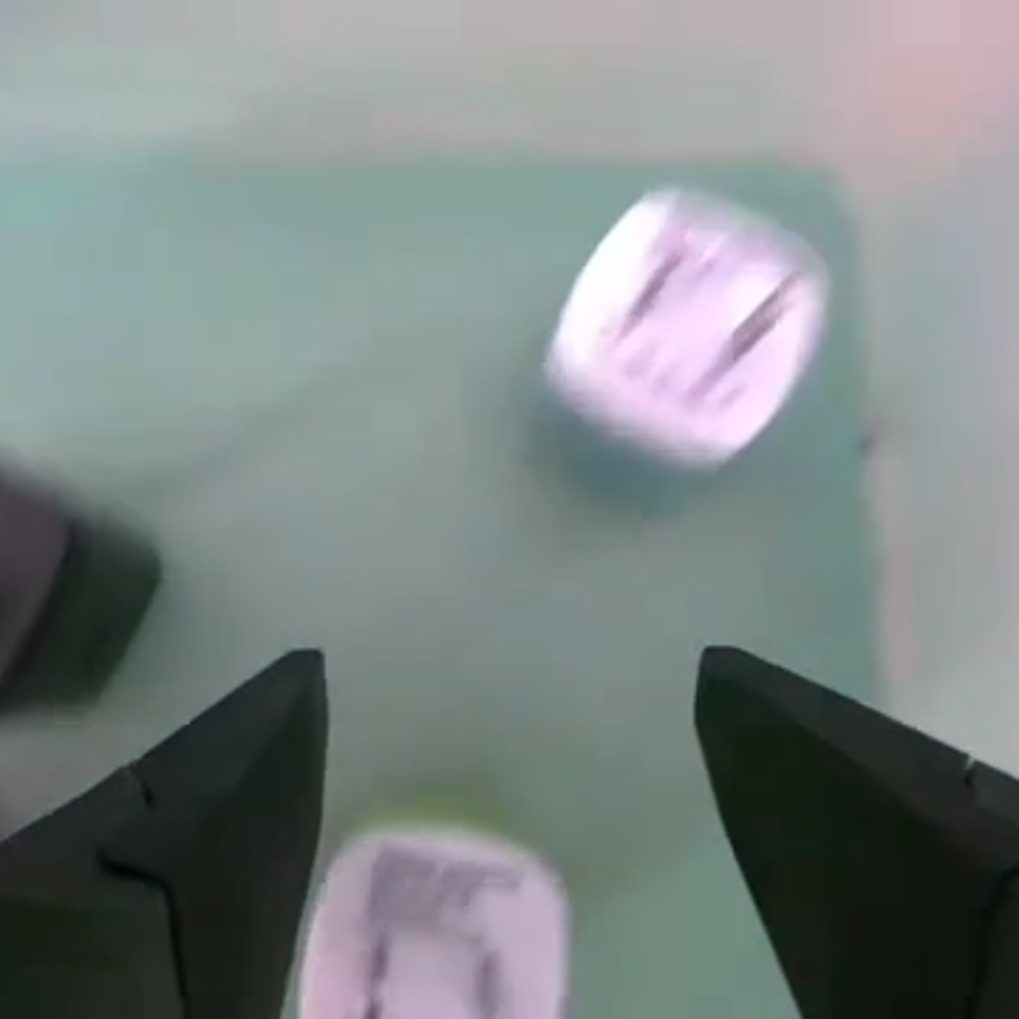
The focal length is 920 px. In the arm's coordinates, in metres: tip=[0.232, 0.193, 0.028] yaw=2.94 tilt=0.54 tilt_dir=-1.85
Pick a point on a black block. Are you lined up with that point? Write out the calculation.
Black block: at (29, 578)
Spot straight below the gripper: (477, 684)
Gap right in the picture ≈ -0.057 m
Gap up in the picture ≈ 0.012 m
Picture right, in the arm's axes = (cos(yaw), sin(yaw)) = (cos(2.94), sin(2.94)) = (-0.980, 0.200)
Picture up, in the arm's axes = (-sin(yaw), cos(yaw)) = (-0.200, -0.980)
Move = gap right * picture right + gap up * picture up = -0.057 * (-0.980, 0.200) + 0.012 * (-0.200, -0.980) = (0.053, -0.023) m
Goal = tip + move = (0.232, 0.193) + (0.053, -0.023) = (0.285, 0.170) m
Distance to move = sqrt(0.053^2 + (-0.023)^2) = 0.058 m
Lined up (within 0.02 m)? 0.058 >= 0.02, so no
